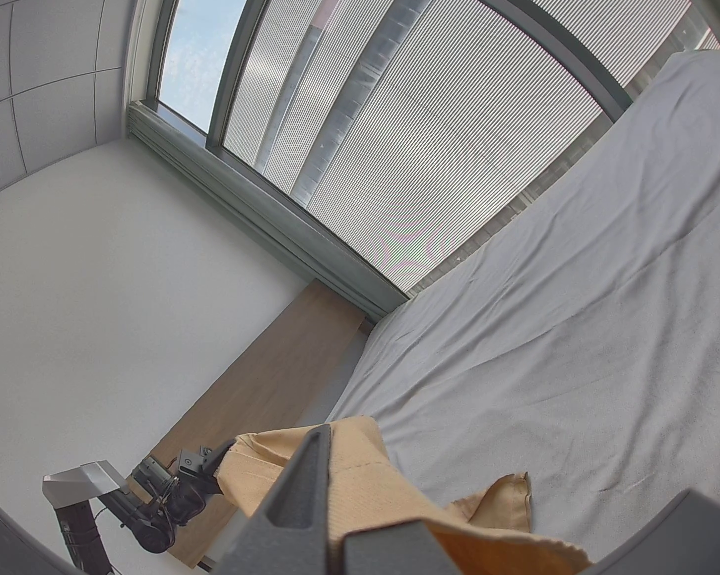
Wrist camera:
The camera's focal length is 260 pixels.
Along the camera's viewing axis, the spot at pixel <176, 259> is 120.8cm out.
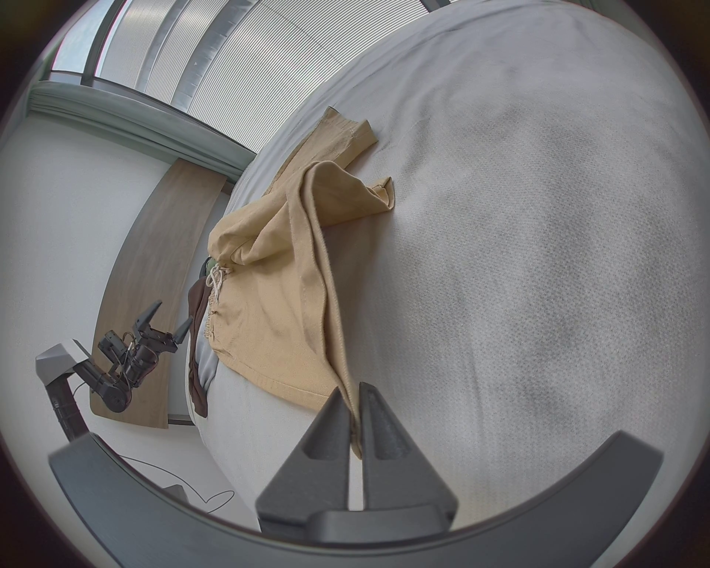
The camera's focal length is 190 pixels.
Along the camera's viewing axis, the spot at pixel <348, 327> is 14.0cm out.
